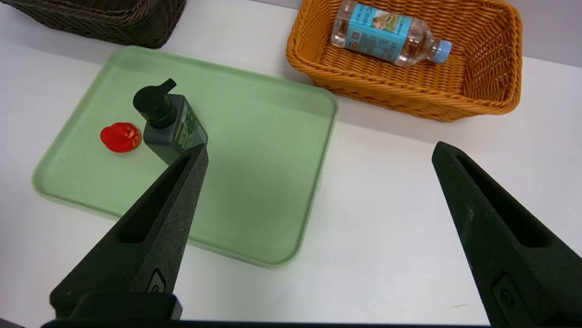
Looking at the small red rubber toy, how wide is it? Use a full sentence.
=> To grasp the small red rubber toy, the gripper must open about 0.050 metres.
So how far away from us is the small red rubber toy in this picture? Use a full sentence.
=> The camera is separated from the small red rubber toy by 0.397 metres.
